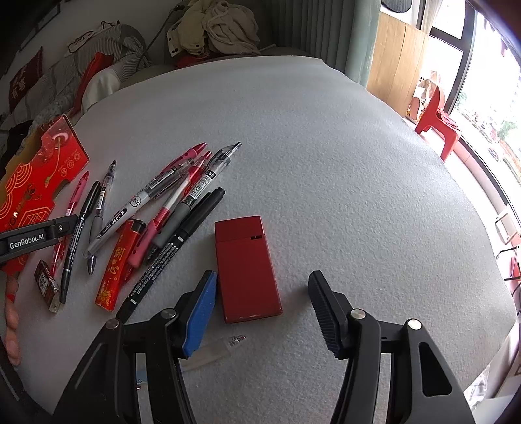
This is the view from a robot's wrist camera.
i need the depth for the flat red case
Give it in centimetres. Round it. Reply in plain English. Roughly 12 centimetres from the viewpoint.
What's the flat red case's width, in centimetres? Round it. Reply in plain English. Close to 3 centimetres.
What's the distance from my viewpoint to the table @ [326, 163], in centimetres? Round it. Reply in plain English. Maybe 19 centimetres.
